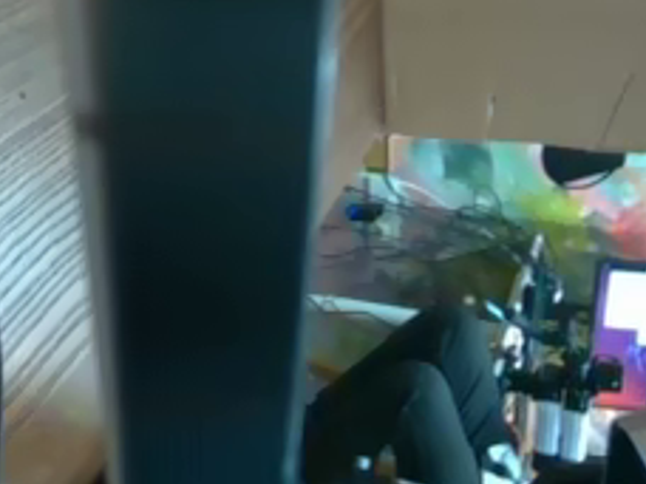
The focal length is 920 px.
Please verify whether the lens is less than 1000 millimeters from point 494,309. No
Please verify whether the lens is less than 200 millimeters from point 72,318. No
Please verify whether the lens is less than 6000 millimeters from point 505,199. Yes
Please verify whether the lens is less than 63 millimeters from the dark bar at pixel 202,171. Yes
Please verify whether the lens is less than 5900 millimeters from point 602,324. Yes
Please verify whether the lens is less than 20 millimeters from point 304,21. No
